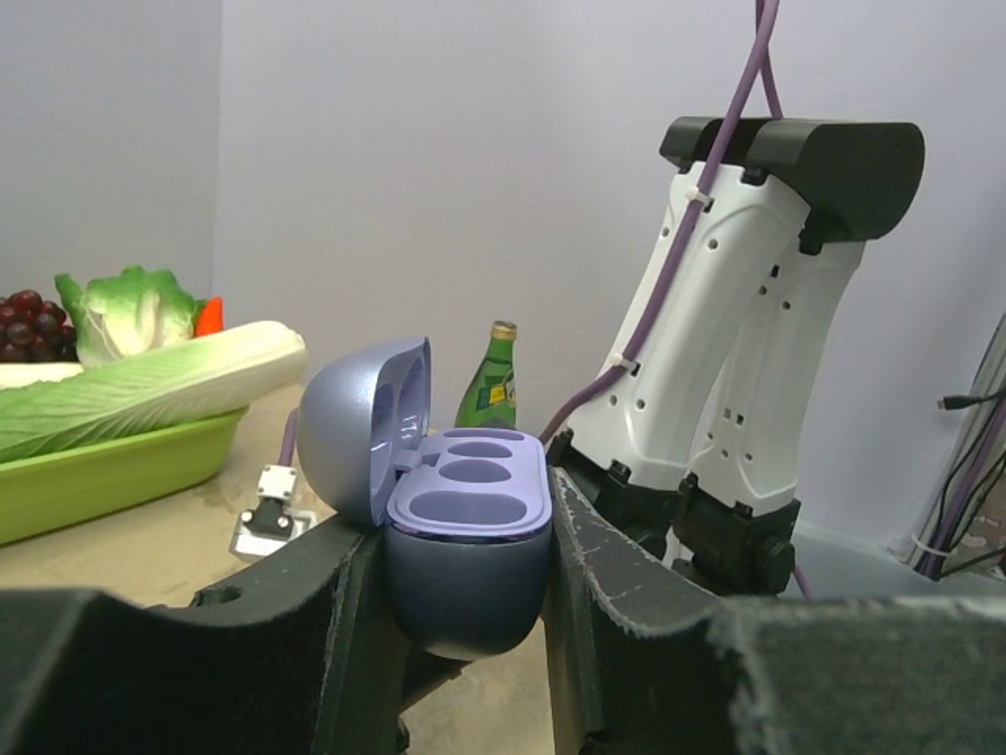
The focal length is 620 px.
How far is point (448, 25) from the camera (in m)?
0.74
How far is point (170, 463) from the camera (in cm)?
53.6
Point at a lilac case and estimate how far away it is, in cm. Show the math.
Pixel: (459, 499)
Edge pixels: (354, 354), (531, 628)
Size in pixels = √((531 - 354)² + (628 - 354)²) = 326 px
True size ≈ 6.0 cm
Depth = focal length × true size / size in pixels = 620 × 6.0 / 326 = 11.4 cm
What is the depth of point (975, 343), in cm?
64.7
